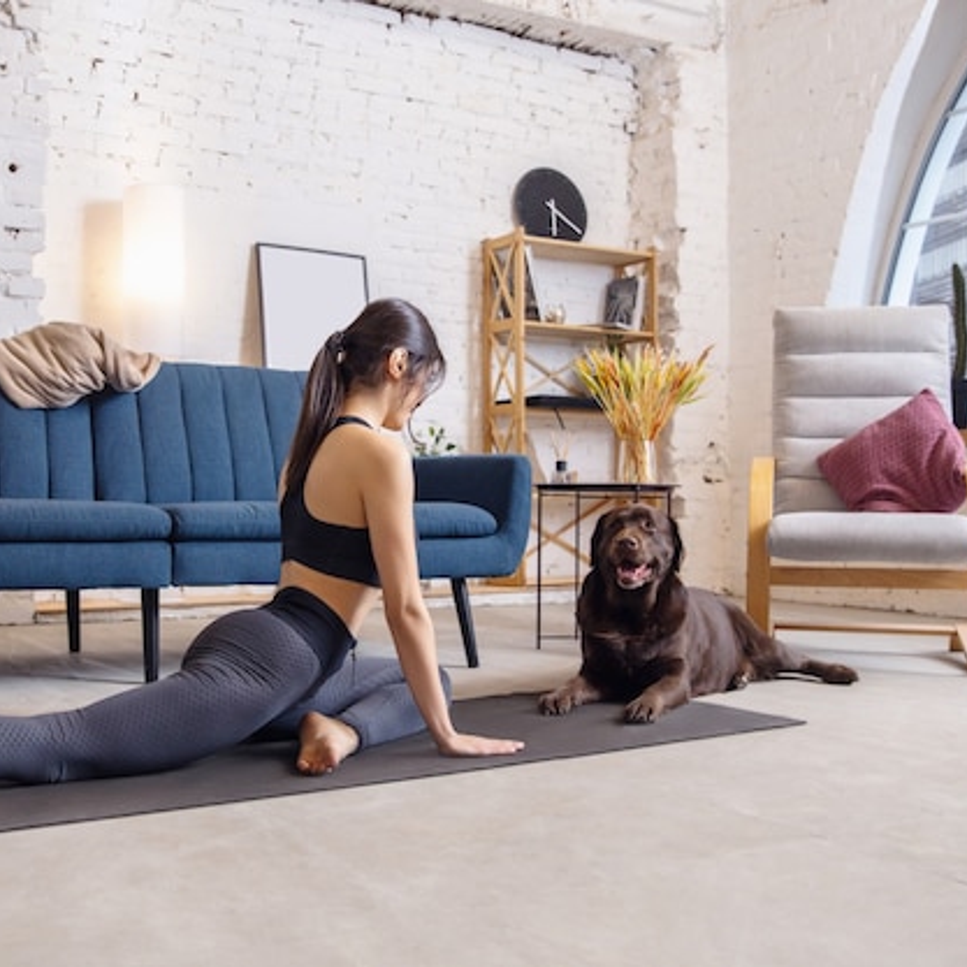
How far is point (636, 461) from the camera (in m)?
6.053
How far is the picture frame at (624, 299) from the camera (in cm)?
591.4
